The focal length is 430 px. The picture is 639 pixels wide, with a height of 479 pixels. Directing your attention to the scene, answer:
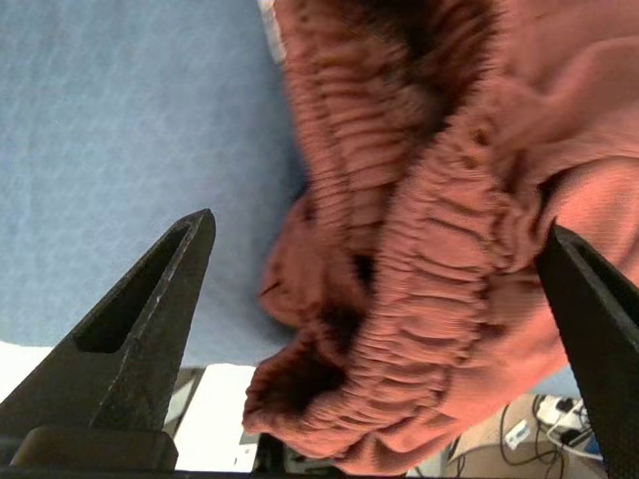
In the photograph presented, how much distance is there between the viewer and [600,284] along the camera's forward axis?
6.2 cm

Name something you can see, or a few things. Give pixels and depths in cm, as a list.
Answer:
- gathered waistband (420, 293): 11.3 cm

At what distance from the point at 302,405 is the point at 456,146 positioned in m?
0.076

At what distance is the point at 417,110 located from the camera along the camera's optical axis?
12.5cm

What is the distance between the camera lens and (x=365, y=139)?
0.122 meters

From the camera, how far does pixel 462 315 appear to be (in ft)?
0.383

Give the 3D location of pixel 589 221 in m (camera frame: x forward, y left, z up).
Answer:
(0.092, -0.059, 0.004)

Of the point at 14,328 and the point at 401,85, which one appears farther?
the point at 14,328

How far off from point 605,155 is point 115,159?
5.89 inches

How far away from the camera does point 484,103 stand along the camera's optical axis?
0.107 m

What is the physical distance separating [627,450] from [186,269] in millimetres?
69

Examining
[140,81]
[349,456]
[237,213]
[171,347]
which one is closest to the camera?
[171,347]

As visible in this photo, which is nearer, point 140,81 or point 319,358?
point 319,358

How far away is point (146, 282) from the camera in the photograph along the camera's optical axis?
0.223 feet

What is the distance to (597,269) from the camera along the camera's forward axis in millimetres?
67

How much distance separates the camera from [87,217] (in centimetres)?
15.6

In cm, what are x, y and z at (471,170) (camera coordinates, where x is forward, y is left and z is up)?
(10.8, -3.8, 1.7)
